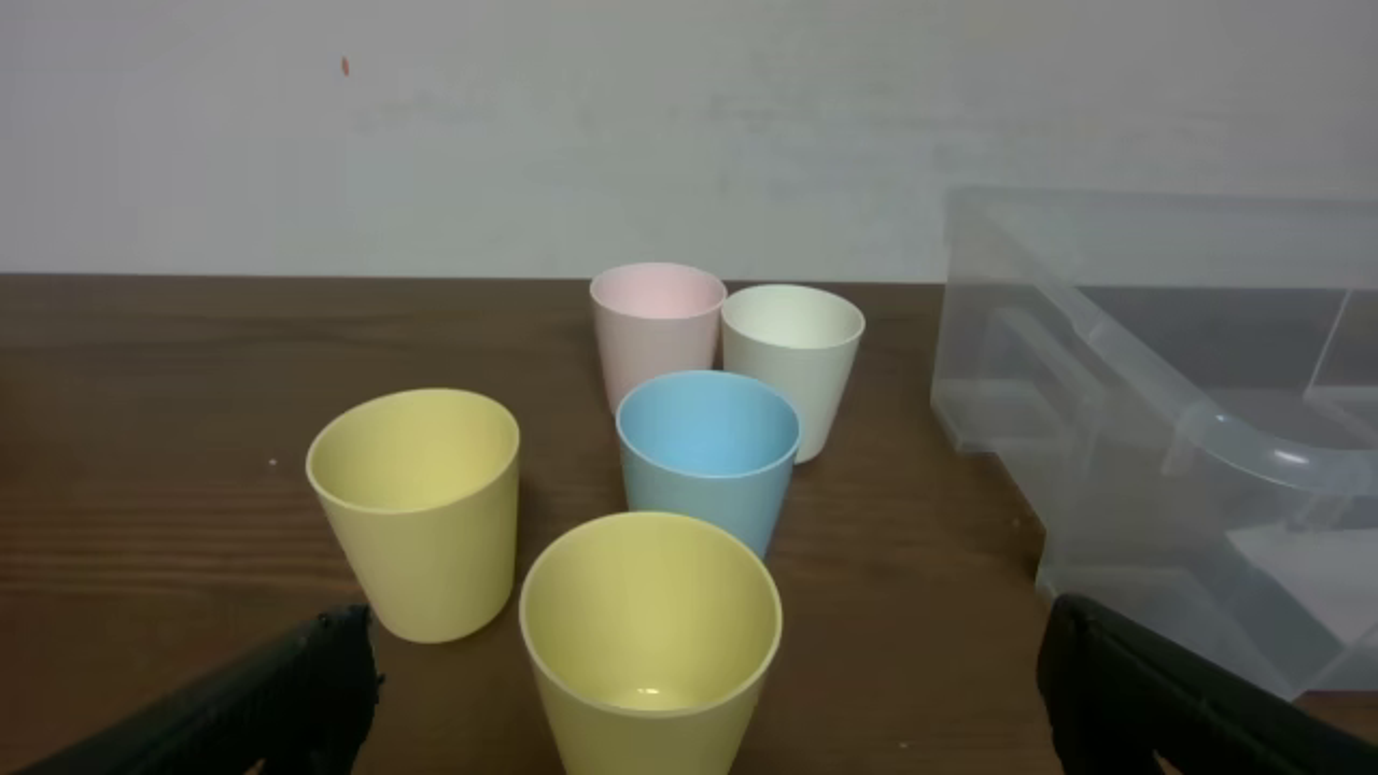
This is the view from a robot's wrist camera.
Give the true size of the yellow cup at (414, 455) along its longest axis. Don't use digits. -> four inches
Tell me how far into the scene the container sits, measured from the camera. Don't use digits. -> ten inches
Width of the yellow cup at (414, 455) greater than 6 inches? -> nope
